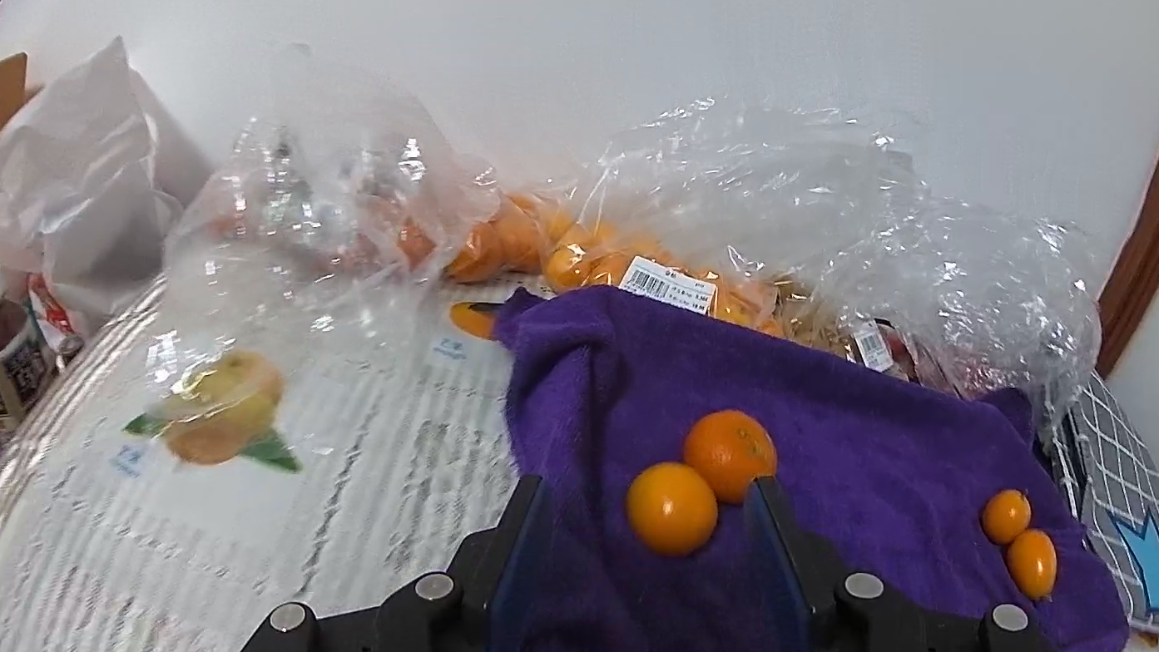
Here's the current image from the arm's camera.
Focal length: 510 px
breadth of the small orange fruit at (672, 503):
3.1 centimetres
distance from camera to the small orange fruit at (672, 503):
17.5 centimetres
